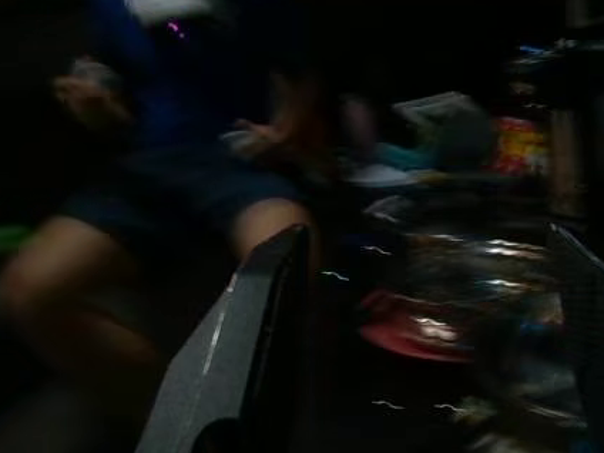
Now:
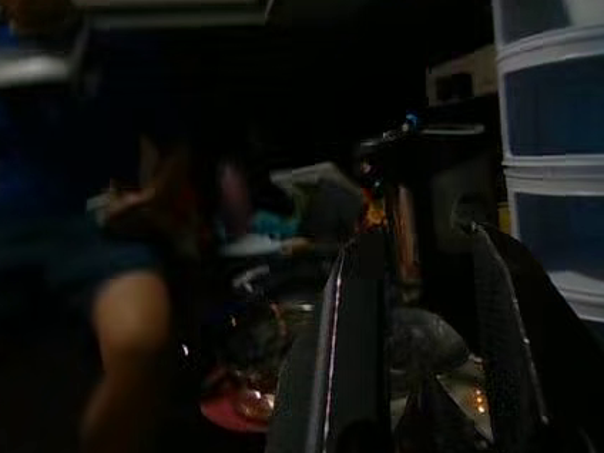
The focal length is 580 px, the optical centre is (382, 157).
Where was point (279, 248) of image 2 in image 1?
[412, 179]
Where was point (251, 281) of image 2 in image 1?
[391, 212]
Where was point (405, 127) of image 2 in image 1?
[561, 44]
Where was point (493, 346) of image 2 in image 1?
on the gripper
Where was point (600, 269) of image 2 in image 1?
out of view
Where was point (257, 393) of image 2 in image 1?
[420, 322]
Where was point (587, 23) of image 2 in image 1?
out of view
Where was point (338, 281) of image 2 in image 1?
on the gripper
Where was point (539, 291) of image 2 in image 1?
on the gripper
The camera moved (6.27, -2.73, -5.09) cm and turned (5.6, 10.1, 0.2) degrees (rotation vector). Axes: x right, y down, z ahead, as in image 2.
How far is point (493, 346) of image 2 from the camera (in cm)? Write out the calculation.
Same point in image 1: it moves with the camera, so can't triangulate
Estimated depth ≈ 8.8 cm
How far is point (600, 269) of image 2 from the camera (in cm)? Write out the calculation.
Same point in image 1: out of view, so can't triangulate
Estimated depth ≈ 48.0 cm
